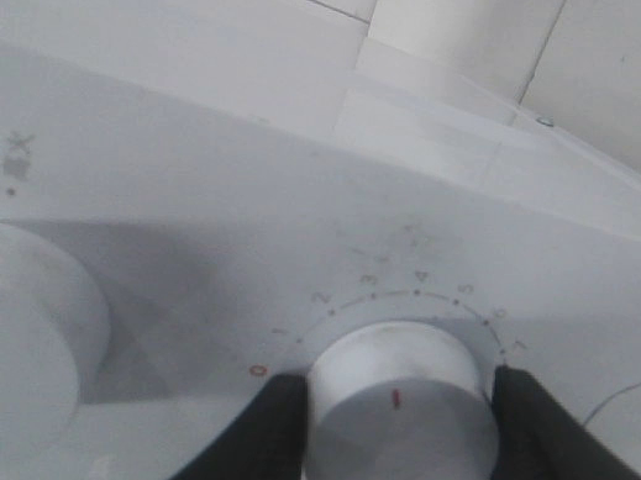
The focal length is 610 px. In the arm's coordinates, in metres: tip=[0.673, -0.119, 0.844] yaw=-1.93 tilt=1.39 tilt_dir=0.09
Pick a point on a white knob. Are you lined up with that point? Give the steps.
White knob: pixel (31, 333)
Going straight down, the gripper lands at: (395, 420)
Error right in the image ≈ 0.011 m, ignoring height (the point only appears left of the landing spot because of the viewpoint)
Error up in the image ≈ -0.002 m
Image right, in the arm's axes = (cos(yaw), sin(yaw)) = (cos(-1.93), sin(-1.93)) = (-0.352, -0.936)
Image up, in the arm's axes = (-sin(yaw), cos(yaw)) = (0.936, -0.352)
Move = error right * image right + error up * image up = 0.011 * (-0.352, -0.936) + (-0.002) * (0.936, -0.352) = (-0.006, -0.010) m
Goal = tip + move = (0.673, -0.119) + (-0.006, -0.010) = (0.667, -0.129) m
Distance to move = sqrt((-0.006)^2 + (-0.010)^2) = 0.012 m
Lined up (within 0.02 m)? 0.012 < 0.02, so yes
